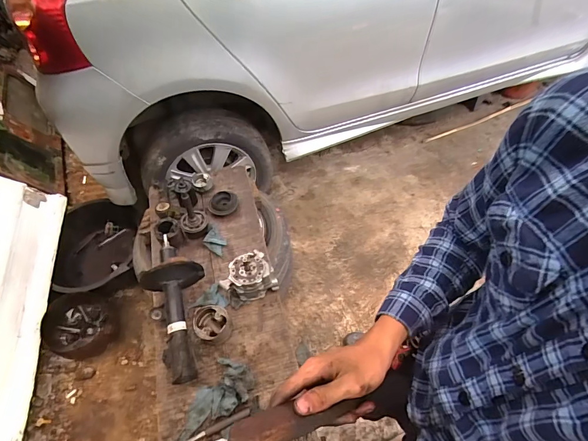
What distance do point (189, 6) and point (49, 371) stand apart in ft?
4.52

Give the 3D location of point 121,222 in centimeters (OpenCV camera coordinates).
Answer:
(-82.9, 1.0, 165.6)

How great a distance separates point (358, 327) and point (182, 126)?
3.480 feet

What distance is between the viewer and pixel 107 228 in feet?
5.33

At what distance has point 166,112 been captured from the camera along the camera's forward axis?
1.44 metres

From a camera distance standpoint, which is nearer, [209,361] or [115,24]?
[209,361]

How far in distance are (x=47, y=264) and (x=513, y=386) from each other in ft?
5.23

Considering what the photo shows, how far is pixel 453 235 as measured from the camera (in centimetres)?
45.5

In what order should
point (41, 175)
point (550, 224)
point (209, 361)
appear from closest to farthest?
point (550, 224)
point (209, 361)
point (41, 175)

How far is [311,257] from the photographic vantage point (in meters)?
1.63

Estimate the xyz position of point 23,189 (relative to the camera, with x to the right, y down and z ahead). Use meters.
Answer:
(-1.134, -0.130, 1.447)

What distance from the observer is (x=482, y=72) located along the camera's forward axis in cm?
161.9

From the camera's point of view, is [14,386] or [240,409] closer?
[240,409]

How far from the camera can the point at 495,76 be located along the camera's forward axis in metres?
1.69

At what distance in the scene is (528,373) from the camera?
0.909 feet

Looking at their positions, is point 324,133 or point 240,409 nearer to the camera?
point 240,409

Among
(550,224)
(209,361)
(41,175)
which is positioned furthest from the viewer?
(41,175)

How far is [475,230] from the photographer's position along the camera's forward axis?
0.41 meters

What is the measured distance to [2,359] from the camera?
1113mm

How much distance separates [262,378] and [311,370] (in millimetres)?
545

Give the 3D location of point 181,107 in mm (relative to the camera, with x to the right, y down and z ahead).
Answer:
(-470, -470, 1438)

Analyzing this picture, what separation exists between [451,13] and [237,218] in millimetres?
1127

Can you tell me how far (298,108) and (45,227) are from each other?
3.837 feet
